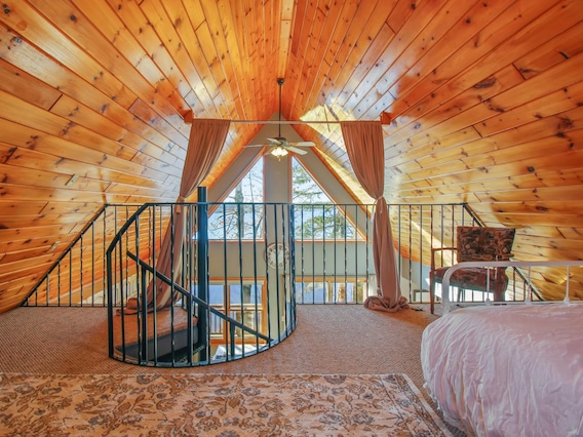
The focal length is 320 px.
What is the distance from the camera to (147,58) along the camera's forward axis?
2.02 m

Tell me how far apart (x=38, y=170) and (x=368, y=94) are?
2761 millimetres

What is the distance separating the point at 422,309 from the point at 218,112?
317 centimetres

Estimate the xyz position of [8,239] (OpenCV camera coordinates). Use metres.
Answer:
(-2.32, 0.17, 2.50)

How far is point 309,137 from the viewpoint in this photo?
6312 mm

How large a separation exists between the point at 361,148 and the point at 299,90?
65.0 inches

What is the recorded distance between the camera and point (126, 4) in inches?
62.9

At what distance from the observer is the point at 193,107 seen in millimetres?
3072

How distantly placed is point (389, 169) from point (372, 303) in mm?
1834

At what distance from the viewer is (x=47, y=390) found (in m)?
1.95

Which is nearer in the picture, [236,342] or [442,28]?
[442,28]

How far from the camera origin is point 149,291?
3.16 m

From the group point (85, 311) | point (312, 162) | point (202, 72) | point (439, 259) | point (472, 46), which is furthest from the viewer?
point (312, 162)

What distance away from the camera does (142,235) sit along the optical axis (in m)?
5.15

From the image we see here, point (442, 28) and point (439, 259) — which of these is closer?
point (442, 28)

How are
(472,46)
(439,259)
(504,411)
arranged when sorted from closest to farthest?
1. (504,411)
2. (472,46)
3. (439,259)

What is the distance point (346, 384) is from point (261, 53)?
320 centimetres

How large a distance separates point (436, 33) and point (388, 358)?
2199mm

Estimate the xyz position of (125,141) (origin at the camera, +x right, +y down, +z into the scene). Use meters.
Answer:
(-1.40, -0.65, 2.60)

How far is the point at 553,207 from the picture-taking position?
261 cm

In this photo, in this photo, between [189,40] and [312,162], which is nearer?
[189,40]

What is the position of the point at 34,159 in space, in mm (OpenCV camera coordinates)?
(-1637, -375, 1943)

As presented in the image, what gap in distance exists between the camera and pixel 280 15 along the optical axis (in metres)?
2.87
